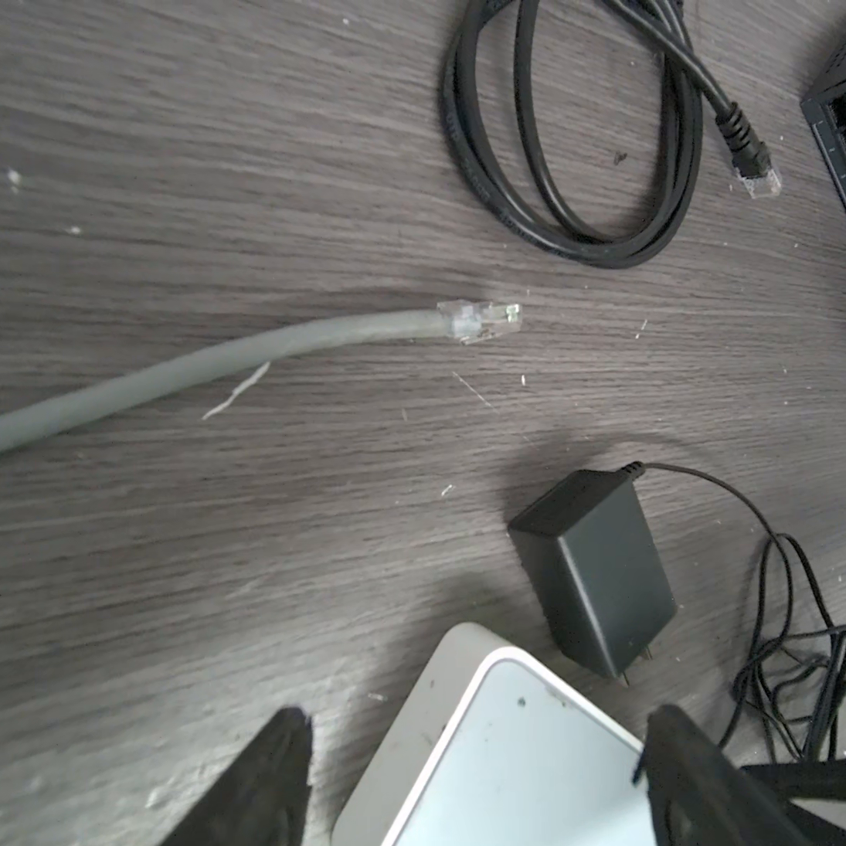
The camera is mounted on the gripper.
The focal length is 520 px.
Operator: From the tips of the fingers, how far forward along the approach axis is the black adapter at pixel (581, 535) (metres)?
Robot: 0.060 m in the pointing direction.
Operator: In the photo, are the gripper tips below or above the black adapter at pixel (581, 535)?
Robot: The gripper tips appear below the black adapter at pixel (581, 535) in the photo.
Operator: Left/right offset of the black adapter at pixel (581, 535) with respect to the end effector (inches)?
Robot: Looks like 1.3 in right.
